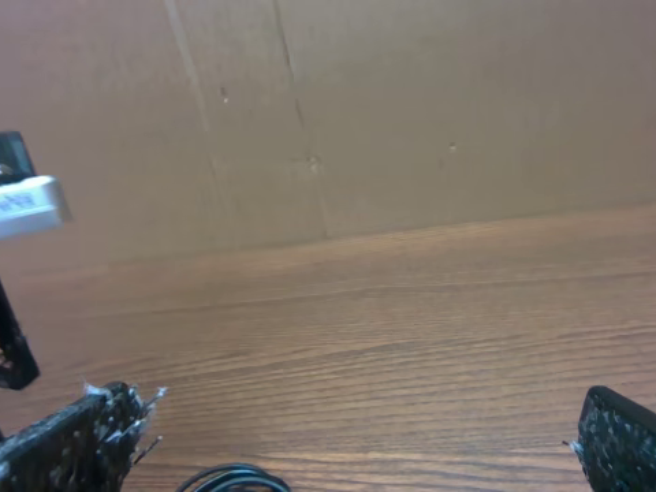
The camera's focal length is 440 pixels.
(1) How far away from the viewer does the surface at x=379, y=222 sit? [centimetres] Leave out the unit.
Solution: 64.0
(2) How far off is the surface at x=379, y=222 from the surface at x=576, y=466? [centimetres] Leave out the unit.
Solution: 42.4
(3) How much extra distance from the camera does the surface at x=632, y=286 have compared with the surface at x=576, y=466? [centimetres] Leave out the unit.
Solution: 14.0
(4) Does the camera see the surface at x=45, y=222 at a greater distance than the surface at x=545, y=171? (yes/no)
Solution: No.
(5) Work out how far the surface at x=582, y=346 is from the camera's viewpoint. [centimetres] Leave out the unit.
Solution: 34.7
